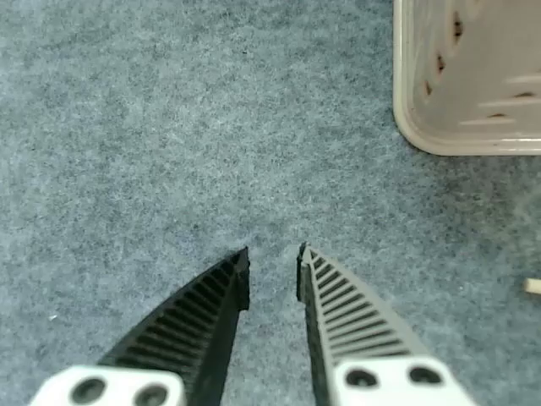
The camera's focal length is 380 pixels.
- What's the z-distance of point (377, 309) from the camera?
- I'd estimate 9.3cm.
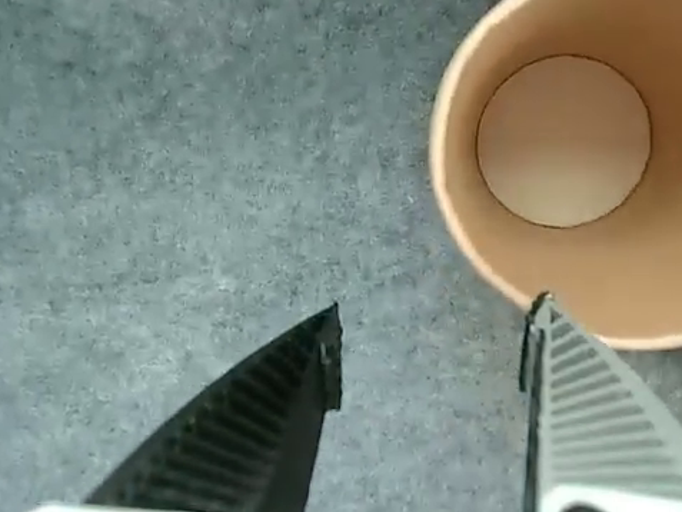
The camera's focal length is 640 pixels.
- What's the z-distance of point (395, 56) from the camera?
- I'd estimate 15.0cm.
